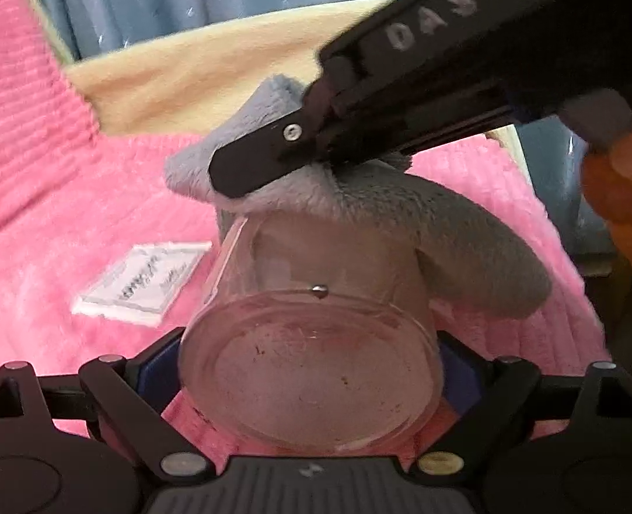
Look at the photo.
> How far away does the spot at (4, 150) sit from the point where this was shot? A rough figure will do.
~0.41 metres.
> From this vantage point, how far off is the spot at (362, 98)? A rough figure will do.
~0.11 metres.
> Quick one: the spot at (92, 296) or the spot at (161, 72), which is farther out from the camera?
The spot at (161, 72).
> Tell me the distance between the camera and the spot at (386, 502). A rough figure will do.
~0.05 metres.
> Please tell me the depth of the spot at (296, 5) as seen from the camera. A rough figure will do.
~0.65 metres.
